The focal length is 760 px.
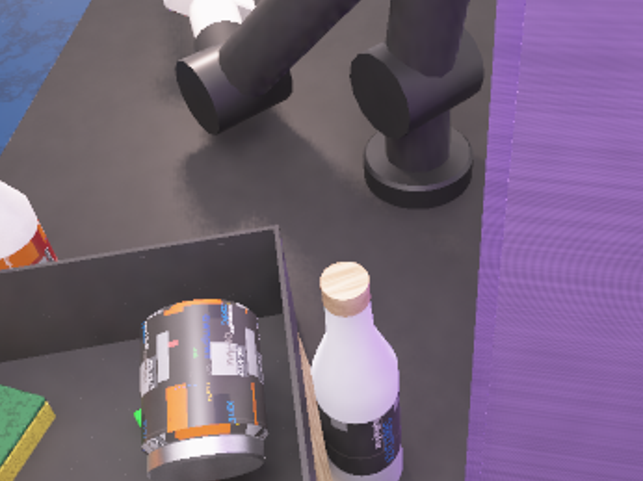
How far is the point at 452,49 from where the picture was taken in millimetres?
702

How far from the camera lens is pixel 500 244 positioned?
0.295m

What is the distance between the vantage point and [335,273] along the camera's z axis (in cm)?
47.1

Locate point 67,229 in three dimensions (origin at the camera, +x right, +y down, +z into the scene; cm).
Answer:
(-28.0, -1.4, 85.9)

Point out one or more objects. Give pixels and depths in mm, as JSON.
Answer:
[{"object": "jar", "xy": [201, 392], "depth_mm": 529}]

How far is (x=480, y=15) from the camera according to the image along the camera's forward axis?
108.8cm

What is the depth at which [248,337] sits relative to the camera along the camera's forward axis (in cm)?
56.8

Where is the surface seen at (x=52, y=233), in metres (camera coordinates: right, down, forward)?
(-0.296, -0.010, 0.858)

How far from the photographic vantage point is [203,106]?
34.13 inches

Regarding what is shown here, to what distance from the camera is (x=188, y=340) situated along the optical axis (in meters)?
0.546

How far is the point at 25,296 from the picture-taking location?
67.9 cm
